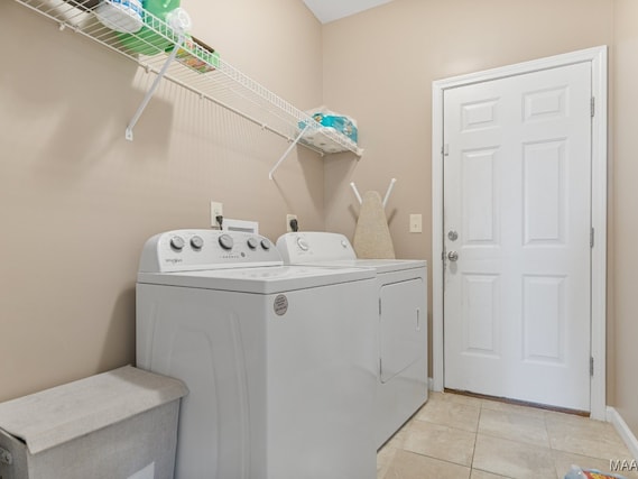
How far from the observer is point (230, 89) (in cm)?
175

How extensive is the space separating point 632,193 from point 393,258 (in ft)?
4.03

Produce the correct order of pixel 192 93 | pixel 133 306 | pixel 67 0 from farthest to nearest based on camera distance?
pixel 192 93
pixel 133 306
pixel 67 0

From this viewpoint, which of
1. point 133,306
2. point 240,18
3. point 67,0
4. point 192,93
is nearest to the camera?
point 67,0

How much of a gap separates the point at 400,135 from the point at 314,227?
875 mm

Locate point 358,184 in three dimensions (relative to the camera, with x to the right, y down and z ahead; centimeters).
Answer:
(29, -40, 257)

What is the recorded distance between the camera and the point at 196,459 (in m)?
1.05

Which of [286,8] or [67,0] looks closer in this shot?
[67,0]

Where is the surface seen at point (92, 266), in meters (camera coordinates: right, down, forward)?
(-0.77, 0.09, 1.20)

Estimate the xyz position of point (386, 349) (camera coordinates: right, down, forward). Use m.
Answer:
(0.31, 0.51, 1.64)

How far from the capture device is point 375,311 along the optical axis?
140cm

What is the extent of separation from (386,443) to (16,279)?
1585mm

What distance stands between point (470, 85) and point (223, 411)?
2.24m

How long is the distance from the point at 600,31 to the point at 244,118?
6.46 ft

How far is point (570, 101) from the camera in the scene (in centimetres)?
195

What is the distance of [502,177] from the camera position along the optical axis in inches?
83.3

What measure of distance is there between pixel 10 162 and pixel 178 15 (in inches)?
27.6

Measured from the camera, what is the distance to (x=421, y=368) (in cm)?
202

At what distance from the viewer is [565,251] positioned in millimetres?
1955

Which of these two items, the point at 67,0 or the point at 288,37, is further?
the point at 288,37

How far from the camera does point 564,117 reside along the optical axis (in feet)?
6.44

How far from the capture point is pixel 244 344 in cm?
95

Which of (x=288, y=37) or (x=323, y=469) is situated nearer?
(x=323, y=469)
